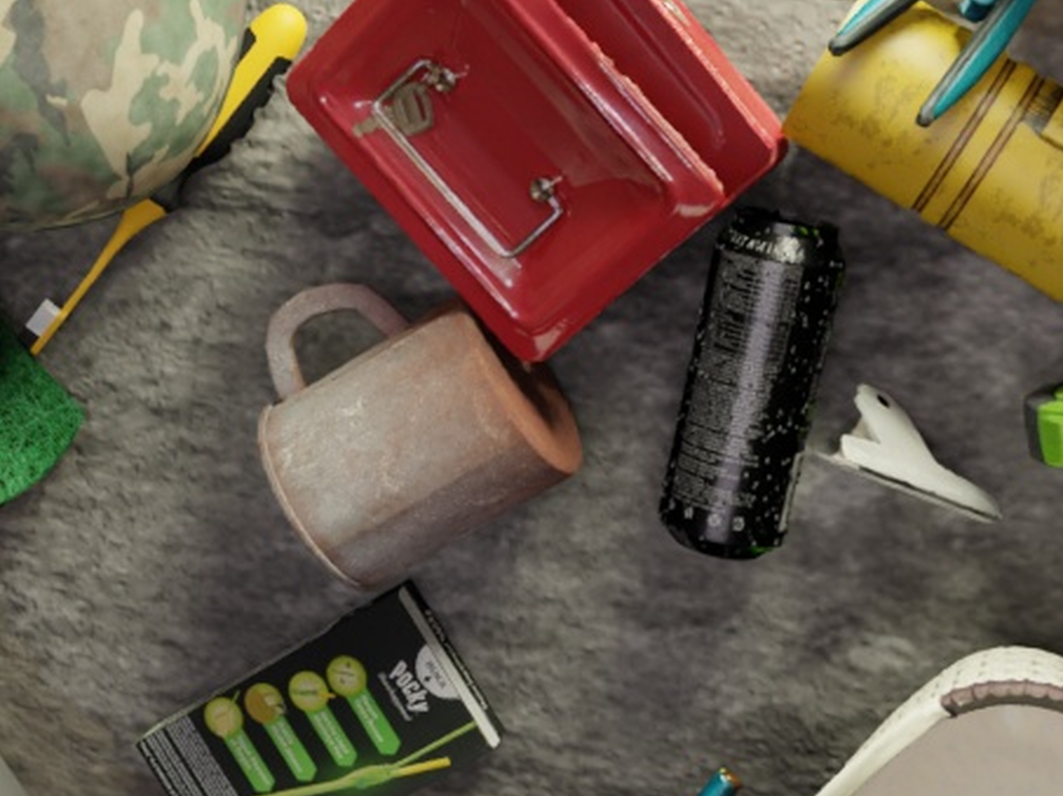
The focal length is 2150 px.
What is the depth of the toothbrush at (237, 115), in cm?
92.9
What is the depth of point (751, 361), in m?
0.836
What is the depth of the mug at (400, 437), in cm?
88.6
